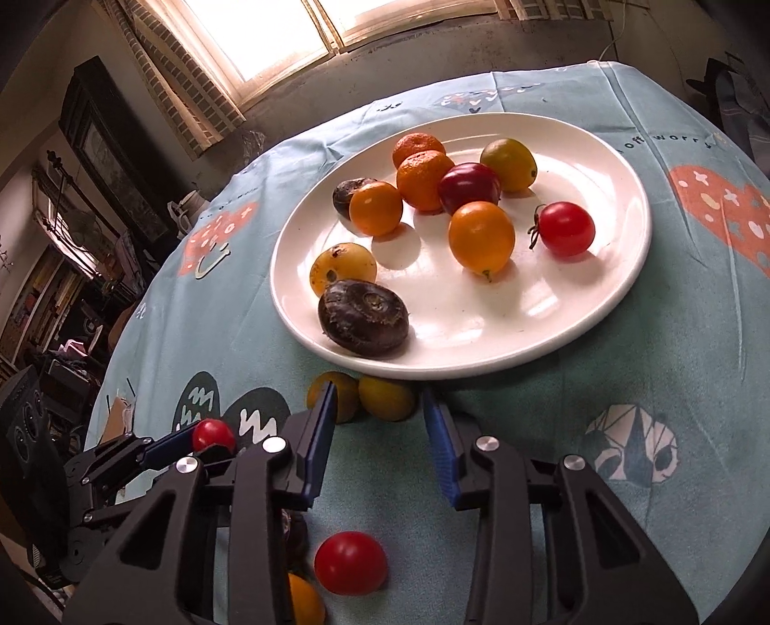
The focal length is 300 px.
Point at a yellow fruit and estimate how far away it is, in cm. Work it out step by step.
Pixel: (389, 400)
Edges: (359, 395), (414, 404)
Size in pixels = √((414 − 359)² + (404 − 395)²) = 56 px
Physical size ≈ 2.5 cm
Distance from the camera = focal length × physical size / size in pixels = 300 × 2.5 / 56 = 13.4 cm
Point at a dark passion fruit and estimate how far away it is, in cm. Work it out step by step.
Pixel: (365, 318)
Edges: (319, 298), (406, 336)
Size in pixels = √((406 − 319)² + (336 − 298)²) = 95 px
Physical size ≈ 4.3 cm
Distance from the camera = focal length × physical size / size in pixels = 300 × 4.3 / 95 = 13.6 cm
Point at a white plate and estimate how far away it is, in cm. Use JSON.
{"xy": [471, 326], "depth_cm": 13.9}
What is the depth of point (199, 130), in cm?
79.3
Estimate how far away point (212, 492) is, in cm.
6.2
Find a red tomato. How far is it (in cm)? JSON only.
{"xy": [351, 563], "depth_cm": 8.1}
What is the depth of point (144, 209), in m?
1.181
